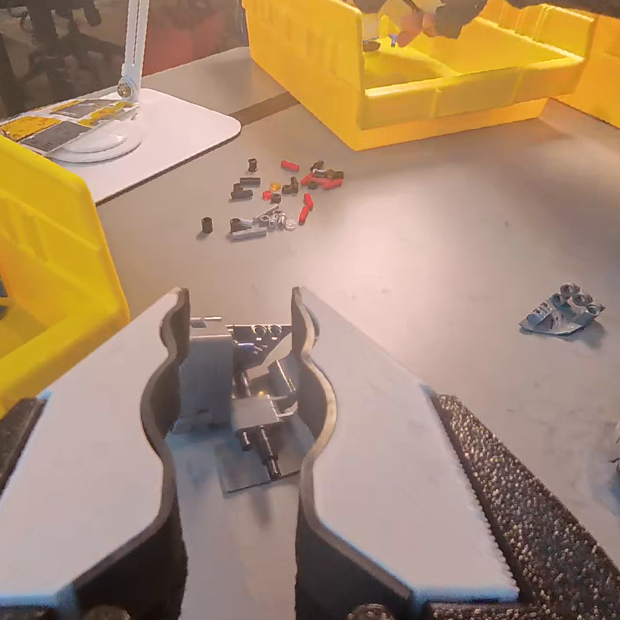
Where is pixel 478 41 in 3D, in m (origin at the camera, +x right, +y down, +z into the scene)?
(0.159, -0.259, 0.551)

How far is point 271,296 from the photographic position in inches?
11.86

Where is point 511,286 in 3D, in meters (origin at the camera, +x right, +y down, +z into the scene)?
(0.115, -0.011, 0.320)

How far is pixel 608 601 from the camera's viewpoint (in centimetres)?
6.5

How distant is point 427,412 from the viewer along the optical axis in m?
0.09

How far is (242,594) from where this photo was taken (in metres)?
0.18

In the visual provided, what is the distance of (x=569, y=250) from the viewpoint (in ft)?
1.15

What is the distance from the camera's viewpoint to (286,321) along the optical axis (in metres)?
0.29

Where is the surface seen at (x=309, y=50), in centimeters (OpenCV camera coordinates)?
(-0.5, -21.9, 46.3)

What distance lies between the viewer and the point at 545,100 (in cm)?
49.1

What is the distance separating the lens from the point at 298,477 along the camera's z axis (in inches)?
8.44

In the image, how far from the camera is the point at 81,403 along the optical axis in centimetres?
8.8
